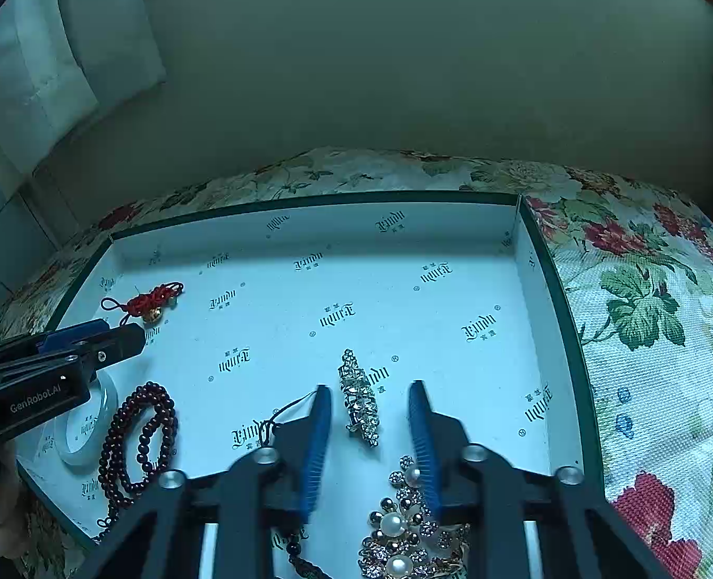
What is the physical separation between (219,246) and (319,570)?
0.687 feet

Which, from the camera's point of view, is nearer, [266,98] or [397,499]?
[397,499]

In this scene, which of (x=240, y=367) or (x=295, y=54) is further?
(x=295, y=54)

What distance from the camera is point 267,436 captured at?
4.91 inches

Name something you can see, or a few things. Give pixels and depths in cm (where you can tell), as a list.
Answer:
- floral cloth (681, 357)
- pale jade bangle (87, 435)
- rhinestone brooch (360, 404): 12.3 cm
- pearl brooch (404, 540): 8.3 cm
- white box tray (419, 236): 19.0 cm
- dark red bead bracelet (139, 441)

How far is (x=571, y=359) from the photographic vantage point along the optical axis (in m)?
0.098

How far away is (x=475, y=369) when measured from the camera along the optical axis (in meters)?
0.133

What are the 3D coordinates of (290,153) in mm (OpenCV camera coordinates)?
(-88, -181, 394)

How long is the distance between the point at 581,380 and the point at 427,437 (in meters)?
0.060

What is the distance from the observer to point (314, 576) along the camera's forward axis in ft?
0.256

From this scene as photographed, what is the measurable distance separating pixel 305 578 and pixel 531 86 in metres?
0.469

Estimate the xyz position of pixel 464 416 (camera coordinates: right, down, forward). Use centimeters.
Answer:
(4.4, 5.2, 11.9)

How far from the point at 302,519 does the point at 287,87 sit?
412mm

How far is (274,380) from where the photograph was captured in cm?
14.6

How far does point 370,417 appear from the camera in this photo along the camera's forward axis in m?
0.120

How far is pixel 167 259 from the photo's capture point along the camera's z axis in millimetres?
233

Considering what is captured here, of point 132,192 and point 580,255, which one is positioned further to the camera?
point 132,192

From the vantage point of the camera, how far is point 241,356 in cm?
15.8
